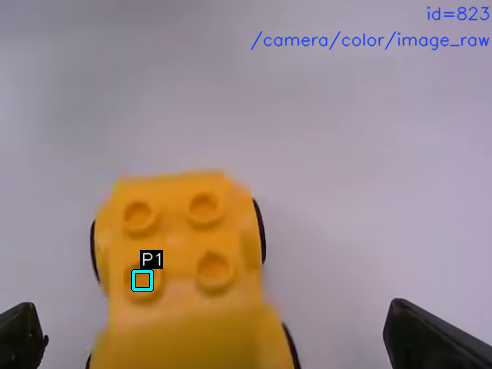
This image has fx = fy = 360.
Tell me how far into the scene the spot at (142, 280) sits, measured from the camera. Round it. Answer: Roughly 3 inches.
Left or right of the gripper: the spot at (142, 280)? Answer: Left, judging by the image.
